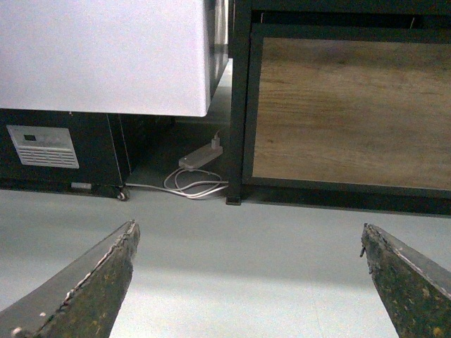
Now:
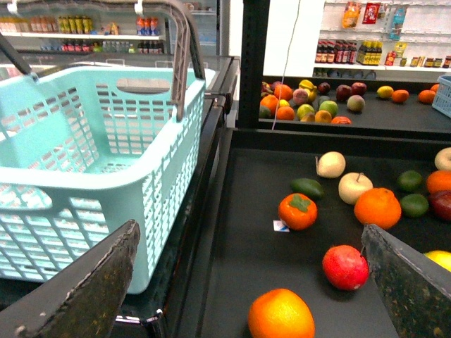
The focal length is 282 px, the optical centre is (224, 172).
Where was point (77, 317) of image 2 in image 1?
on the gripper
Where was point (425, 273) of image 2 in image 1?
on the gripper
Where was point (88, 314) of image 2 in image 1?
on the gripper
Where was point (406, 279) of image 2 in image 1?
on the gripper
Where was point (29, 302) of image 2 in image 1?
on the gripper
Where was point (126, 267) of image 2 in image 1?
on the gripper
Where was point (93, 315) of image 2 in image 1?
on the gripper
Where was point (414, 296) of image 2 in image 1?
on the gripper
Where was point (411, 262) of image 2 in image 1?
on the gripper
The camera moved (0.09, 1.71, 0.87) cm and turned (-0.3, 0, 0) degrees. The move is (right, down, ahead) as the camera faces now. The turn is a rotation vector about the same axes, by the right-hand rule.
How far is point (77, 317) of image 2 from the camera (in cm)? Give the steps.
In image 1: it moves with the camera, so can't triangulate
Depth by eye ≈ 6.8 cm
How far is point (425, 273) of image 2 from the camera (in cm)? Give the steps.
In image 1: it moves with the camera, so can't triangulate
Depth by eye ≈ 7.2 cm
